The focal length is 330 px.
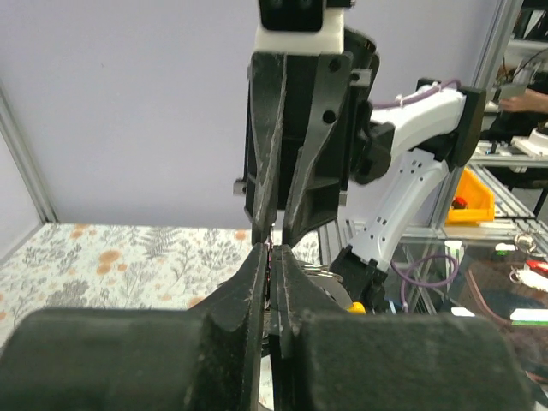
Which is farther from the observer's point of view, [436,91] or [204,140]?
[204,140]

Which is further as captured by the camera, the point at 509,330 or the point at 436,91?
the point at 509,330

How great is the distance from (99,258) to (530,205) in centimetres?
181.3

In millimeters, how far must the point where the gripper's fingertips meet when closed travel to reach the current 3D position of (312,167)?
51

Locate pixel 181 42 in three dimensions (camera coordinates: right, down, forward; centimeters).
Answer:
(-18.9, -33.6, 66.3)

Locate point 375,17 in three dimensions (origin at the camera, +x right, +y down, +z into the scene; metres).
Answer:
(0.189, -0.365, 0.625)

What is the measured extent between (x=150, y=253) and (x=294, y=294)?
2.427 feet

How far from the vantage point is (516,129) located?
1.33 meters

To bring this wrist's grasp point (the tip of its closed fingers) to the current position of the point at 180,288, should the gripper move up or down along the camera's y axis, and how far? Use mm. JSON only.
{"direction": "down", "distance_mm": 141}

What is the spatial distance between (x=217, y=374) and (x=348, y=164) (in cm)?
19.4

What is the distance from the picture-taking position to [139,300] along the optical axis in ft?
2.12

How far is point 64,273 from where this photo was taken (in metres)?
0.70

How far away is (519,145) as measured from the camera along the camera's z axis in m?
1.25

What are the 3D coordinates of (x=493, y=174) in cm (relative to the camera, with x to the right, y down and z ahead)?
(85.5, -14.0, 129.4)

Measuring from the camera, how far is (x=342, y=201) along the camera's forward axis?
221 millimetres

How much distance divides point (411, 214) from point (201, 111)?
491 mm

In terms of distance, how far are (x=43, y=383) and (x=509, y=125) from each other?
5.623 feet

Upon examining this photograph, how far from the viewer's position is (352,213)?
0.88 m

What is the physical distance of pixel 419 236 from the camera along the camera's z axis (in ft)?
2.73

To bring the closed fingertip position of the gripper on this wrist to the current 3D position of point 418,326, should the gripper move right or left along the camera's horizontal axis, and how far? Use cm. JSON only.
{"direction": "right", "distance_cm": 1.8}

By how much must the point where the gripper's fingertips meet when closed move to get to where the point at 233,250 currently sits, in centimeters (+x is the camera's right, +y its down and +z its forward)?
(-9.5, 7.5, 62.4)

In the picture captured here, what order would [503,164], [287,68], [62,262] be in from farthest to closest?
[503,164]
[62,262]
[287,68]

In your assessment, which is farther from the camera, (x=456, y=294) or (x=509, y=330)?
(x=456, y=294)

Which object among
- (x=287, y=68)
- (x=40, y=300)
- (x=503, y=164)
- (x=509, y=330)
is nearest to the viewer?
(x=287, y=68)

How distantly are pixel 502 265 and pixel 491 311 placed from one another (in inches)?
6.29

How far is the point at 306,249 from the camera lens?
778 mm

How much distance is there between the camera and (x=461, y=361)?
31mm
